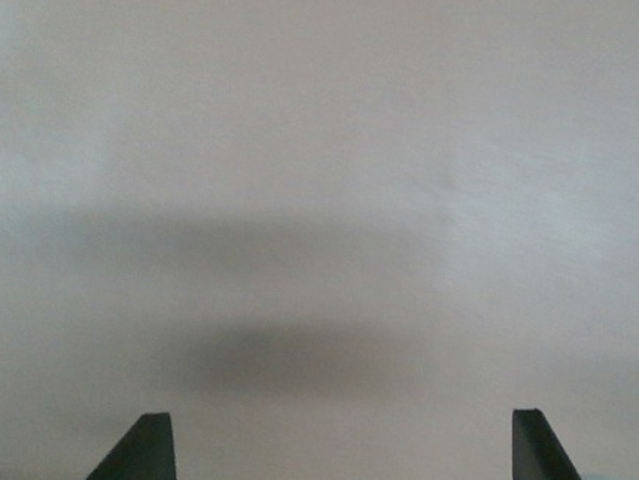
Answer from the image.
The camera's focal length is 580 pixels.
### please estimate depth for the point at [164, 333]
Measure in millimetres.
360 mm

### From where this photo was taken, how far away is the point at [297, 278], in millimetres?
349 mm

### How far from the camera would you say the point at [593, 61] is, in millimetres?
326 mm

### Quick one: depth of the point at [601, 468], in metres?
0.336 m

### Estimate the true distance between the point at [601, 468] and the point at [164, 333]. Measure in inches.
10.8 in

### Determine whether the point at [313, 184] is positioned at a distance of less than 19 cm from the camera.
nope

